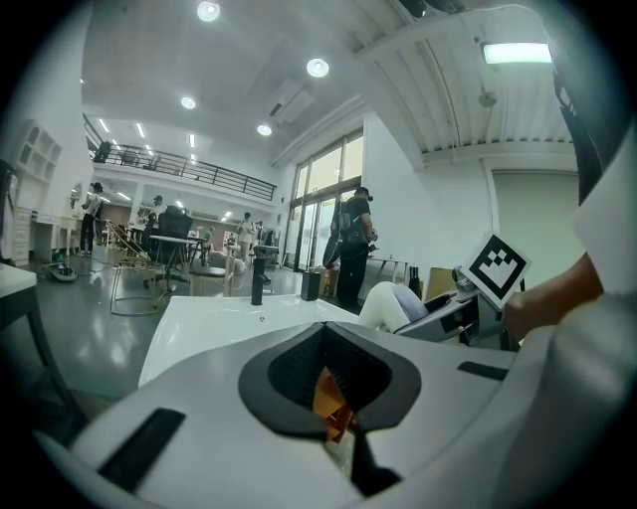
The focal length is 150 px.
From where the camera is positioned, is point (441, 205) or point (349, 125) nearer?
point (441, 205)

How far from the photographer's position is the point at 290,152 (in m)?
5.249

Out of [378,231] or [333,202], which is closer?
[378,231]

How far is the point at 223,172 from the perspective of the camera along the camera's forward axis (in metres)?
4.798

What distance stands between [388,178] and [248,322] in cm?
318.2

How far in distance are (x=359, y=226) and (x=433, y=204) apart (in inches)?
56.18

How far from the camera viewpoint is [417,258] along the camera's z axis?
2.173 metres

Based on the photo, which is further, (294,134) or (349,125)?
(294,134)

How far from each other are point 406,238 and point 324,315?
2343 mm

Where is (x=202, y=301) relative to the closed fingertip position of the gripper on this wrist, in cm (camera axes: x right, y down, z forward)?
(-42.9, 12.7, 33.1)

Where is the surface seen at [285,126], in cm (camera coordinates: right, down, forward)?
(-129.6, -457.3, 449.0)

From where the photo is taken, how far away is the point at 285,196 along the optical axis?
577.6cm

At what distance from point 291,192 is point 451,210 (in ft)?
17.502

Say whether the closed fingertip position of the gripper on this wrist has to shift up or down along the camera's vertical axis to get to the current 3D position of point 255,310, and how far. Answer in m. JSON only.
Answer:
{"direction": "down", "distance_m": 0.157}

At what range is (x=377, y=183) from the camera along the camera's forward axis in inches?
110.47

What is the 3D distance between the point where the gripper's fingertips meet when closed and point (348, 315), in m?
0.490

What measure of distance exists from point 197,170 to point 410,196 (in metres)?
6.654

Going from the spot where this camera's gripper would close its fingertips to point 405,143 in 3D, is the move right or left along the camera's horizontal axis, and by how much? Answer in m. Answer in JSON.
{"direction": "right", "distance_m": 1.206}

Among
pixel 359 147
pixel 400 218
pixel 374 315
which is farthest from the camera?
pixel 359 147

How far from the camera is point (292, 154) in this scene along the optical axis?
17.632 ft

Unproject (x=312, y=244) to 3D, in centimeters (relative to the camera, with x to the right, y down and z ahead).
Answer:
(-26.7, -23.1, 463.9)

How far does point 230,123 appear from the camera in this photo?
405.2 cm

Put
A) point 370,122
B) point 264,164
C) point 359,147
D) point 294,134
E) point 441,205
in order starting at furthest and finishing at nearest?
point 264,164 > point 294,134 > point 359,147 > point 370,122 > point 441,205

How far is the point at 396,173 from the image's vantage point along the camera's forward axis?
2513 millimetres

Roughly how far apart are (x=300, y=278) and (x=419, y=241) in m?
2.929

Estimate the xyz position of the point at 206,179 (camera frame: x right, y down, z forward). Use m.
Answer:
(-4.214, -2.670, 4.457)

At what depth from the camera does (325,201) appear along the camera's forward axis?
442.8 cm
